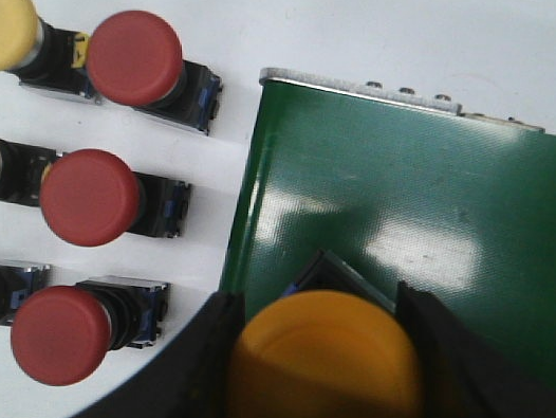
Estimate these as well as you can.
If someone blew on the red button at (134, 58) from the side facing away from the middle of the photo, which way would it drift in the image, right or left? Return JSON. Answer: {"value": "right"}
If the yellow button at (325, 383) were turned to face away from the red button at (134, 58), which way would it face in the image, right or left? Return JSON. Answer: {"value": "right"}
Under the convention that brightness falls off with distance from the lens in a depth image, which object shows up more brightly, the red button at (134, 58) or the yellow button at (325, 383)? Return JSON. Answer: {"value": "the yellow button"}
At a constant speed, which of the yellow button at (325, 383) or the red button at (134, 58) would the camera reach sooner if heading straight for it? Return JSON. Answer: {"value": "the yellow button"}
